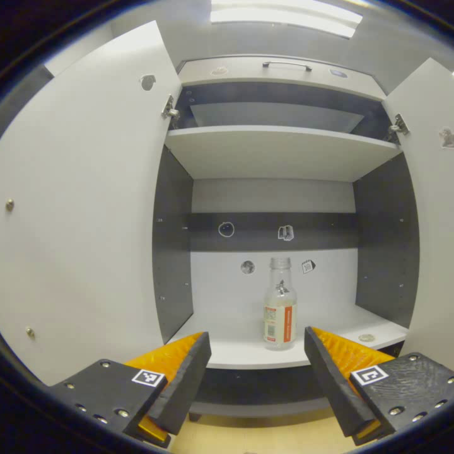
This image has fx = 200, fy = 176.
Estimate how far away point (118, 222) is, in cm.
19.0
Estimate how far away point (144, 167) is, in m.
0.242
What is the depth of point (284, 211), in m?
0.575
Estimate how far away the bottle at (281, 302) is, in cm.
35.6
